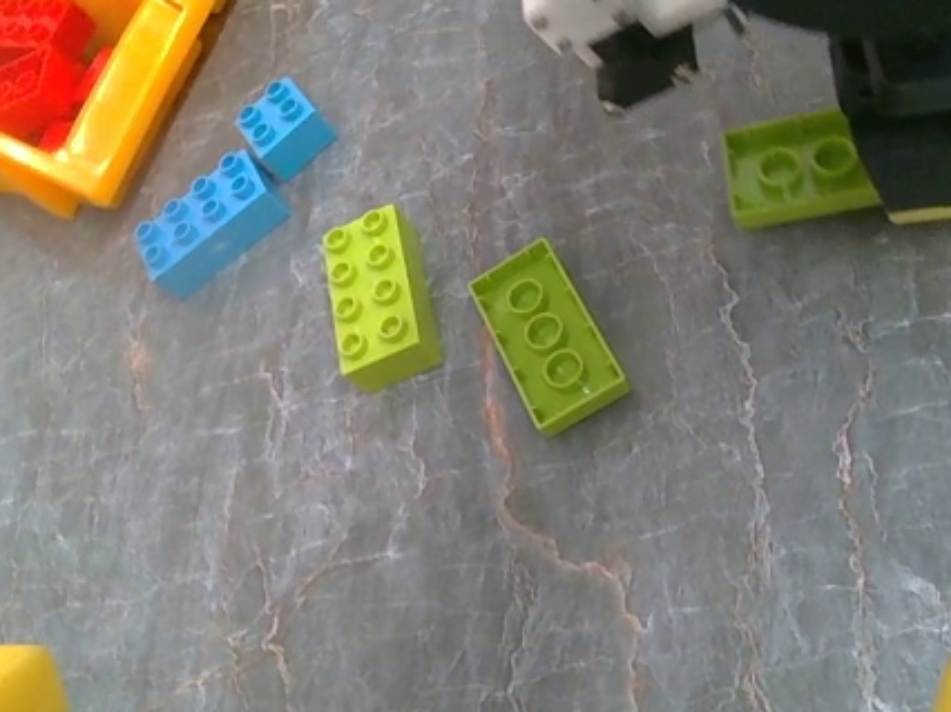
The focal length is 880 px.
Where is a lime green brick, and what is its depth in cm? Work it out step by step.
Location: (568, 373)
Opposite edges: (505, 361), (589, 313)
Span in pixels = √((589 − 505)² + (361 − 313)²) = 97 px
Real span ≈ 3.2 cm
Distance from the camera = focal length × real span / span in pixels = 880 × 3.2 / 97 = 29.0 cm
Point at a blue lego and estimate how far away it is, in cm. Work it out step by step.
Location: (206, 228)
Opposite edges: (147, 274), (266, 179)
Span in pixels = √((266 − 147)² + (274 − 179)²) = 152 px
Real span ≈ 6.5 cm
Distance from the camera = focal length × real span / span in pixels = 880 × 6.5 / 152 = 37.6 cm
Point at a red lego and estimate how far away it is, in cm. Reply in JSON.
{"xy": [7, 27], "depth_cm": 44.5}
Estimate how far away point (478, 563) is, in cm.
27.9
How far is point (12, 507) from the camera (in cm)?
37.8
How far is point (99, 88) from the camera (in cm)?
40.1
